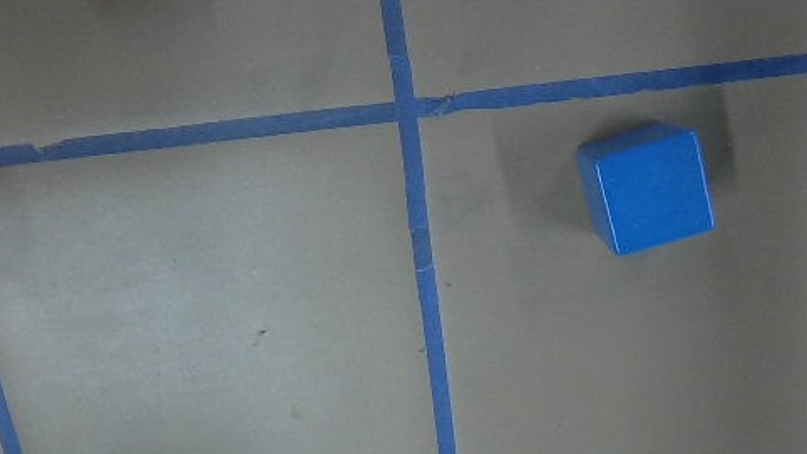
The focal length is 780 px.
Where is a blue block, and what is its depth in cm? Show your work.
Pixel: (645, 178)
Endpoints: (587, 203), (704, 171)
Apparent span = √((704 − 587)² + (203 − 171)²) = 121 px
Actual span ≈ 5.8 cm
Depth = focal length × actual span ÷ apparent span = 780 × 5.8 ÷ 121 = 37.4 cm
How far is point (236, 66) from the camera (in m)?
0.389
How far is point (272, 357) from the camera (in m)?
0.434
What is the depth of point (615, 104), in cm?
40.2
